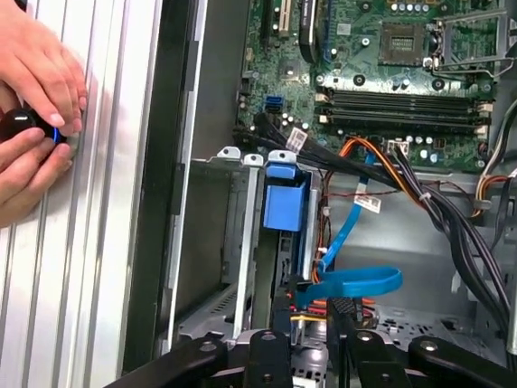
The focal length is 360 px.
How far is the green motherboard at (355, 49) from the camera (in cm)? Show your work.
Physical span ≈ 24.2 cm
Edges: (247, 37), (497, 65)
Span in pixels = sqrt((497 - 247)^2 + (65 - 37)^2) = 252 px
Distance = focal length * physical span / span in pixels = 360 * 24.2 / 252 = 34.6 cm
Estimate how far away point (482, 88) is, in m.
0.337
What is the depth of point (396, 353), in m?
0.112
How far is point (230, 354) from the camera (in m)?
0.111
